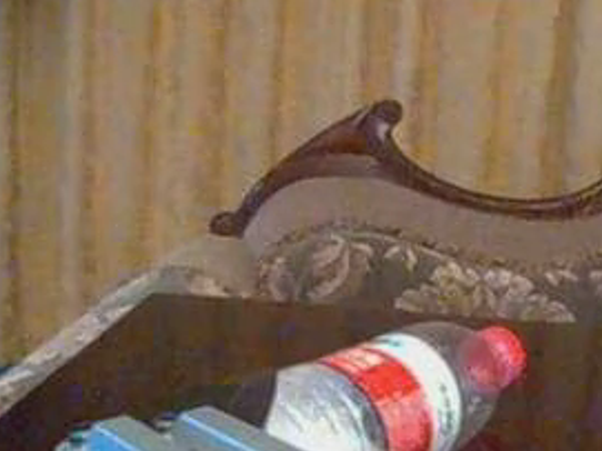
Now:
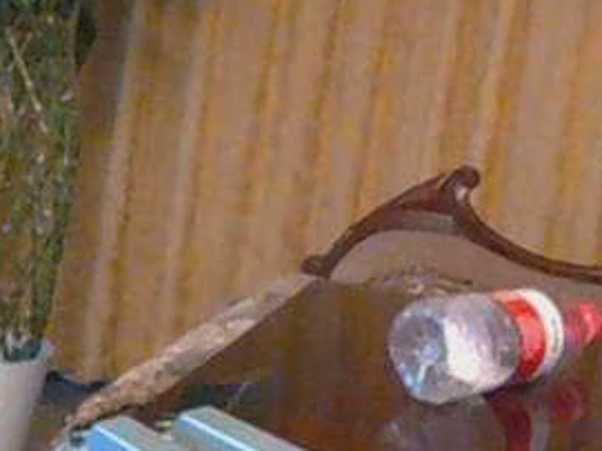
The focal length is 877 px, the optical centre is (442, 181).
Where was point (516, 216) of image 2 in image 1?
[448, 148]
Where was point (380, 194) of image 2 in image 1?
[298, 135]
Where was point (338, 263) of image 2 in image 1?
[251, 219]
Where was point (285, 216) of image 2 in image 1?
[196, 167]
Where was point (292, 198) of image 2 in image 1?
[201, 147]
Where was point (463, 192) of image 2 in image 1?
[384, 128]
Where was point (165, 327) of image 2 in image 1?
[71, 303]
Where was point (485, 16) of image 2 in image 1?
out of view
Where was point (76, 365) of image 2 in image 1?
out of view
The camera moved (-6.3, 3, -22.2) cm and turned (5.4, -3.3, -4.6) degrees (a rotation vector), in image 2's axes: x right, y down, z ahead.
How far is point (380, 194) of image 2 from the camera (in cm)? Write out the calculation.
Same point in image 1: (298, 135)
Lens distortion: small
With the camera's turn undone = (298, 135) rotated by (-5.4, 3.3, 4.6) degrees = (350, 208)
Parallax in x = 350 - 380 = -30 px
Pixels from centre = 350 - 442 = -92 px
Depth = (focal length * move right - pixels from centre * move ahead) / parallax = (877 * (-6.3) - (-92) * (-22.2)) / (-30) = (-5525.1 - 2042.4) / (-30) = -7567.5 / (-30) = 252.2 cm
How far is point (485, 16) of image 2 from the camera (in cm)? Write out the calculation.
Same point in image 1: out of view, so can't triangulate
Depth by eye ≈ 248.6 cm
